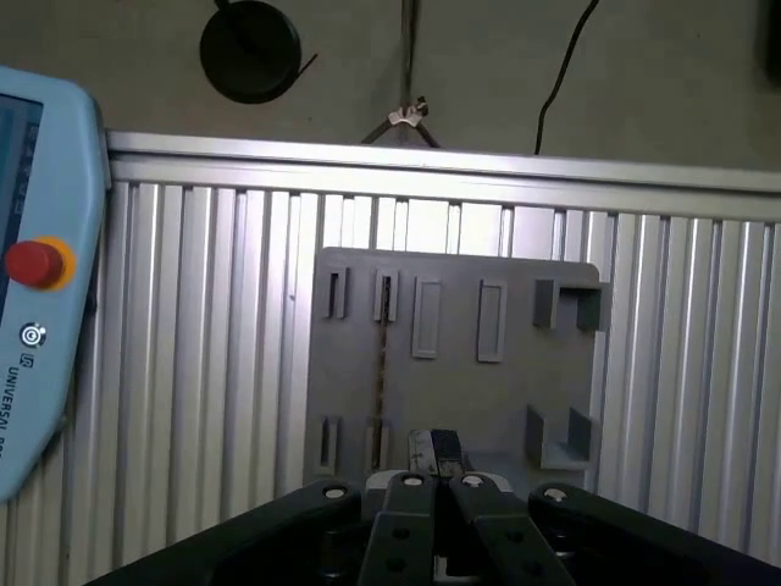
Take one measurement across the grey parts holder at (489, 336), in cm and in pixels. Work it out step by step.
Actual size ≈ 20.7 cm
Edge pixels: (310, 363), (591, 379)
Size in the image = sqrt((591 - 310)^2 + (379 - 363)^2) = 281 px
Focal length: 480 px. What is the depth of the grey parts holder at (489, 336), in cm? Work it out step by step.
Distance from the camera = focal length * actual size / size in the image = 480 * 20.7 / 281 = 35.4 cm
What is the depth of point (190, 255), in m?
0.35
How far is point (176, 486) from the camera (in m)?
0.36
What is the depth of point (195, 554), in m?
0.08
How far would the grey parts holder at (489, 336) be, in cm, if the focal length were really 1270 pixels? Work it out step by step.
Distance from the camera = focal length * actual size / size in the image = 1270 * 20.7 / 281 = 93.6 cm
